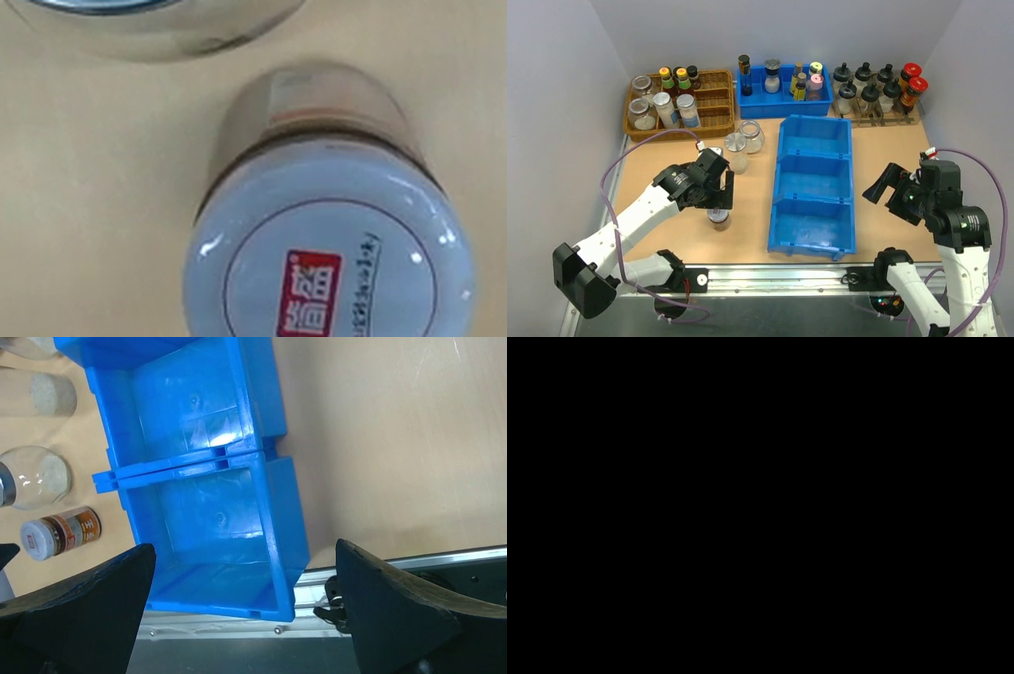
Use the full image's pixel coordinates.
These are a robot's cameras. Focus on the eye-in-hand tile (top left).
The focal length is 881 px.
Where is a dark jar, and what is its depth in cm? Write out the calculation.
Location: (330, 286)
Edges: (185, 313), (438, 186)
Apparent size = √((438 − 185)² + (313 − 186)²) = 283 px
Actual size ≈ 5.9 cm
Distance from the camera = focal length × actual size / apparent size = 881 × 5.9 / 283 = 18.4 cm
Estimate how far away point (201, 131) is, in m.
0.27
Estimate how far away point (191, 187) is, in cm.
27.5
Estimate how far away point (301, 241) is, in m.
0.18
